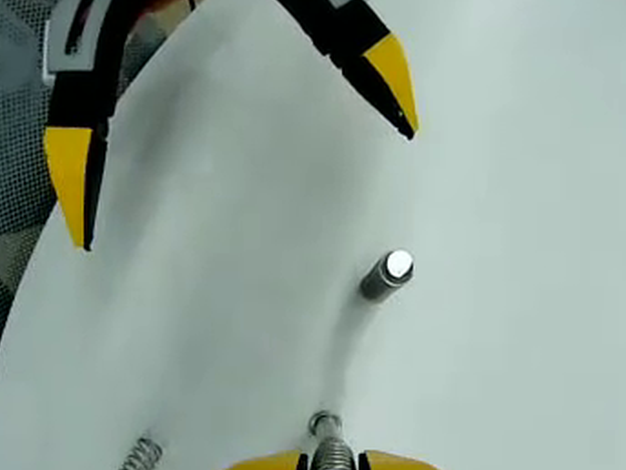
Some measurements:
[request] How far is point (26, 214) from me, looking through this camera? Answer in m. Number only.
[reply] 0.25
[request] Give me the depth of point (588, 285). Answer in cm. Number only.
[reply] 22
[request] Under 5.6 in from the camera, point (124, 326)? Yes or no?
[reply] No.
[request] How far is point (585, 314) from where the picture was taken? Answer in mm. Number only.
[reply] 210
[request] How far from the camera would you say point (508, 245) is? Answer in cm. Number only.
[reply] 22
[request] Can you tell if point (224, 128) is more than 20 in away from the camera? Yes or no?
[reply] No.
